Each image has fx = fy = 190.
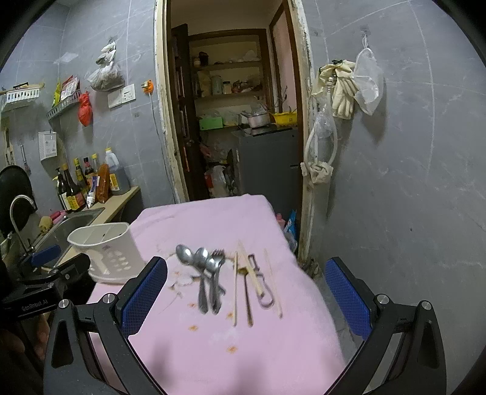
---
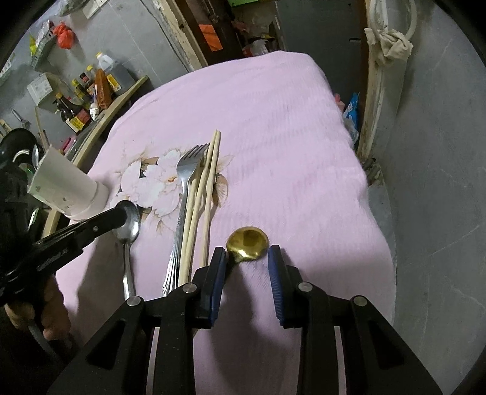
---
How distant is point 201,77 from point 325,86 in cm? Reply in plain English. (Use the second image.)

Point 325,86 and point 201,77 are 23.8 centimetres apart.

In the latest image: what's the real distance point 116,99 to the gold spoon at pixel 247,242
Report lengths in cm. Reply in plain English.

From point 116,99 to the gold spoon at pixel 247,242 it is 86.9 centimetres.

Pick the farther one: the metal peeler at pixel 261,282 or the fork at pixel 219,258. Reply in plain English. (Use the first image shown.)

When the metal peeler at pixel 261,282 and the fork at pixel 219,258 are compared by camera distance, the farther is the fork.

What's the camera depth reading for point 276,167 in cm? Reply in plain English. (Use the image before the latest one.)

From where the picture was taken, point 276,167 is about 133.3 centimetres away.

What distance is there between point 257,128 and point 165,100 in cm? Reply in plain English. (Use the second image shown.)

Measured in 3D, the distance from point 257,128 to point 165,100 is 23.0 centimetres.

